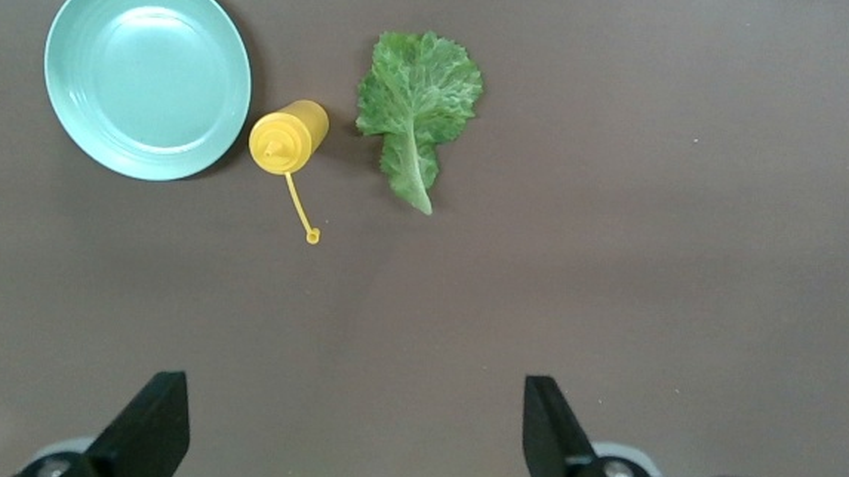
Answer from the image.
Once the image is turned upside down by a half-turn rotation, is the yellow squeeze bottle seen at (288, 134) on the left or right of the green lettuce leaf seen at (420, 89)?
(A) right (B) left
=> A
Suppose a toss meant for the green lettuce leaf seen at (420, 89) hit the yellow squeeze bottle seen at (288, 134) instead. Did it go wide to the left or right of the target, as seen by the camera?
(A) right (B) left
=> B
